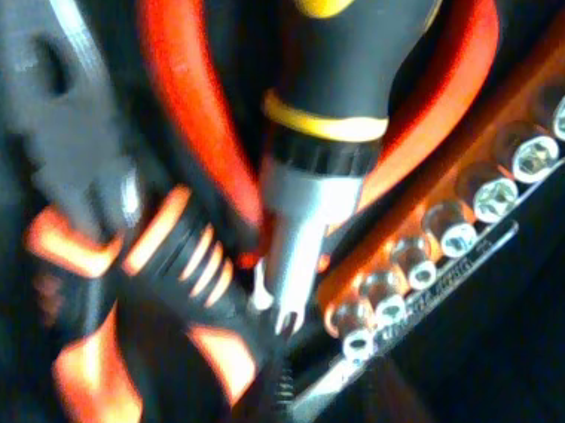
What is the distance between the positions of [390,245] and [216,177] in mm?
44

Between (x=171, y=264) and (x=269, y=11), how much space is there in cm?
5.5

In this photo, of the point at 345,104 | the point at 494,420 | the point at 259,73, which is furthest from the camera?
the point at 494,420

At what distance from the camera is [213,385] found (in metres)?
0.146

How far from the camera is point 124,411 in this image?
133mm

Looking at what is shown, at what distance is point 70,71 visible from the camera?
0.094m

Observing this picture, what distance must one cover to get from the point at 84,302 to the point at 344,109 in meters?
0.070

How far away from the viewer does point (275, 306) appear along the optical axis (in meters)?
0.113

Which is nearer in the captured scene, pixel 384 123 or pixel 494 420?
pixel 384 123

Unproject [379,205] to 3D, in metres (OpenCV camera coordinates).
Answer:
(0.024, -0.001, 0.116)

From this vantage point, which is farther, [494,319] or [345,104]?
[494,319]

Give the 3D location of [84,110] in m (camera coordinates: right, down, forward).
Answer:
(-0.038, -0.019, 0.096)

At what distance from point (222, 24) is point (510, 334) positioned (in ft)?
0.410

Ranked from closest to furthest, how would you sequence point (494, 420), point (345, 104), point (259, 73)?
1. point (345, 104)
2. point (259, 73)
3. point (494, 420)

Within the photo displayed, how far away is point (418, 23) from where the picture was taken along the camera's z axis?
0.251ft

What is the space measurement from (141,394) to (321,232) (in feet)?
0.268

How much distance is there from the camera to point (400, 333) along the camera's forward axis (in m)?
0.130

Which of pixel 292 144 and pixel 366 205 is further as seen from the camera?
pixel 366 205

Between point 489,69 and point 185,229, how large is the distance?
7.3cm

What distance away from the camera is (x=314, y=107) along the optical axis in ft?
0.271

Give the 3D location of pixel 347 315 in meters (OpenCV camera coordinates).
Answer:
(0.017, 0.026, 0.121)

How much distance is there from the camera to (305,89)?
0.269 ft

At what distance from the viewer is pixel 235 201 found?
4.04 inches
